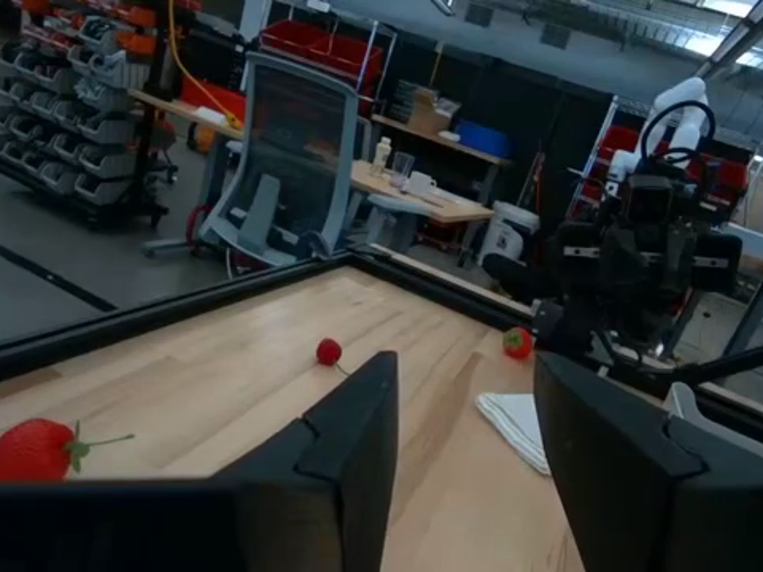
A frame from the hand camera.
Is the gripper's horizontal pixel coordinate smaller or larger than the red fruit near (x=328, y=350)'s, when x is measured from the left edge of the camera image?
larger
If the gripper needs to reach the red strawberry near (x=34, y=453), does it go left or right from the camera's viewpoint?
left
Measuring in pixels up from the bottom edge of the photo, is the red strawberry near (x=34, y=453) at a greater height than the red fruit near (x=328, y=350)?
no
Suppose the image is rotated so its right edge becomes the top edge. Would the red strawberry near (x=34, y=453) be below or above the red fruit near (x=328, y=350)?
below
